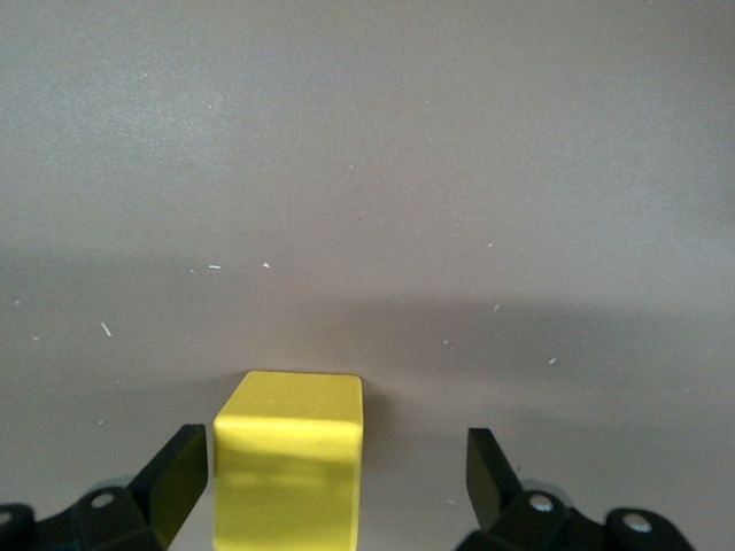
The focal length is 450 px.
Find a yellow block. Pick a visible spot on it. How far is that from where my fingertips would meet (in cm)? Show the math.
Where the fingertips would meet: pixel (341, 439), depth ≈ 16.4 cm
Yellow block: pixel (289, 427), depth ≈ 14.8 cm
Forward = object depth − fingertip depth = 14.8 − 16.4 = -1.6 cm
Right of the fingertips ≈ -1.6 cm
Down from the fingertips ≈ -1.0 cm
Straight-line distance = √(forward² + right² + down²) = √((-1.6)² + (-1.6)² + (-1.0)²) = 2.5 cm
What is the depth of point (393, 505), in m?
0.200
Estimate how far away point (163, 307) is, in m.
0.186
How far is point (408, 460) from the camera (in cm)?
19.8
